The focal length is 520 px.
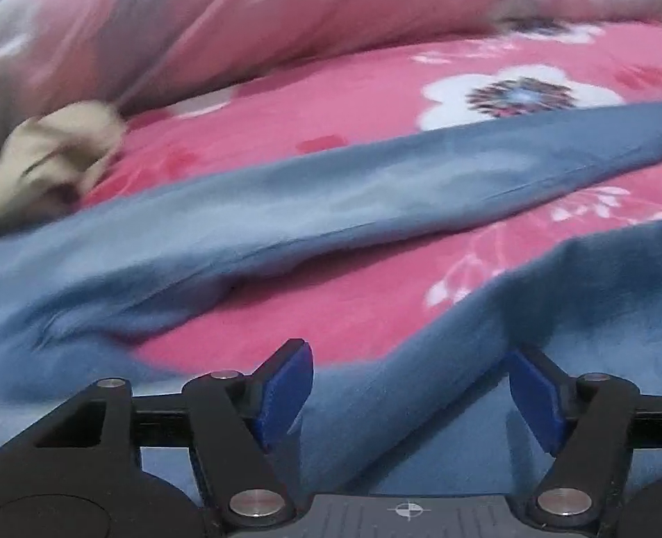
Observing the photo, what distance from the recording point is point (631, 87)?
51.4cm

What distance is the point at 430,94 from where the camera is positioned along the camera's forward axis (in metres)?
0.544

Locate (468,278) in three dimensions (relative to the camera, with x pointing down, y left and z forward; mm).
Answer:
(5, -72, 267)

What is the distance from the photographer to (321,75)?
2.125 ft

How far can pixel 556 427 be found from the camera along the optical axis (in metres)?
0.088

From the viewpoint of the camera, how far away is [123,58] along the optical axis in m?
0.558

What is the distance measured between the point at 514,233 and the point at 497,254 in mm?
26

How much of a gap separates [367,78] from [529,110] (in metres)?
0.224

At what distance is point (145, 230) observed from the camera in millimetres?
330

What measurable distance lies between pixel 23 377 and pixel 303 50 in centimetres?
58.8

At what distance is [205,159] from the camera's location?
0.483 m

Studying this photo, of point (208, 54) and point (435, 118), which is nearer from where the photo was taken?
point (435, 118)

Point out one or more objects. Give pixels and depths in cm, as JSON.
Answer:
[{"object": "pink flowered bedspread", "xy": [556, 93], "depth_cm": 50.9}, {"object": "crumpled beige garment", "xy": [42, 169], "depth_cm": 38.8}]

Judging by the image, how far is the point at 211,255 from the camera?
27.3 cm

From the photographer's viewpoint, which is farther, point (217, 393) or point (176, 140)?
point (176, 140)

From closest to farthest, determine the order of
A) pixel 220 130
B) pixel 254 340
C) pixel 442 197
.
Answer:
pixel 254 340 < pixel 442 197 < pixel 220 130

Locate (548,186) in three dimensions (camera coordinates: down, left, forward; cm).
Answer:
(-5.5, -14.5, 32.6)

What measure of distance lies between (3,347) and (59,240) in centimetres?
11.5
